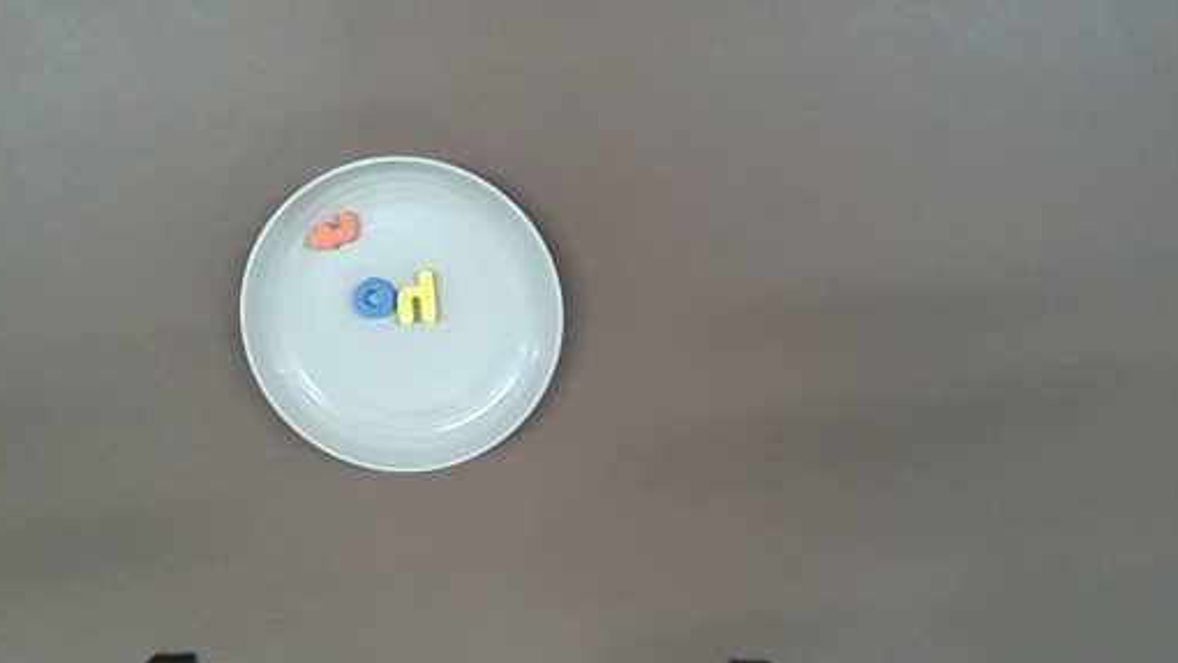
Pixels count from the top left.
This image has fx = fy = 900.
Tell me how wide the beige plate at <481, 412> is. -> 7.9 inches
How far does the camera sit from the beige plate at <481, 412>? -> 23.0 inches
